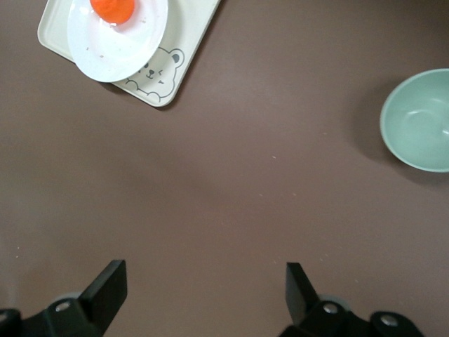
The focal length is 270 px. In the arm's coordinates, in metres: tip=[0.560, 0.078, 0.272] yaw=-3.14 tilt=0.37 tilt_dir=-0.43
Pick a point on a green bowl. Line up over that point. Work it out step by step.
Green bowl: at (415, 110)
Going straight down, the gripper lands at: (276, 212)
Error right in the image ≈ 0.191 m
Error up in the image ≈ 0.143 m
Image right, in the arm's axes = (cos(yaw), sin(yaw)) = (cos(-3.14), sin(-3.14)) = (-1.000, -0.002)
Image up, in the arm's axes = (-sin(yaw), cos(yaw)) = (0.002, -1.000)
Move = error right × image right + error up × image up = 0.191 × (-1.000, -0.002) + 0.143 × (0.002, -1.000) = (-0.191, -0.143) m
Goal = tip + move = (0.560, 0.078) + (-0.191, -0.143) = (0.369, -0.065) m
Distance to move = √((-0.191)² + (-0.143)²) = 0.239 m
Lined up before moving (within 0.02 m)? 0.239 ≥ 0.02, so no
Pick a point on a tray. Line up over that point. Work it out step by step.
Tray: at (156, 83)
Going straight down, the gripper lands at: (276, 212)
Error right in the image ≈ -0.214 m
Error up in the image ≈ 0.230 m
Image right, in the arm's axes = (cos(yaw), sin(yaw)) = (cos(-3.14), sin(-3.14)) = (-1.000, -0.002)
Image up, in the arm's axes = (-sin(yaw), cos(yaw)) = (0.002, -1.000)
Move = error right × image right + error up × image up = -0.214 × (-1.000, -0.002) + 0.230 × (0.002, -1.000) = (0.214, -0.230) m
Goal = tip + move = (0.560, 0.078) + (0.214, -0.230) = (0.774, -0.152) m
Distance to move = √(0.214² + (-0.230)²) = 0.314 m
Lined up before moving (within 0.02 m)? 0.314 ≥ 0.02, so no
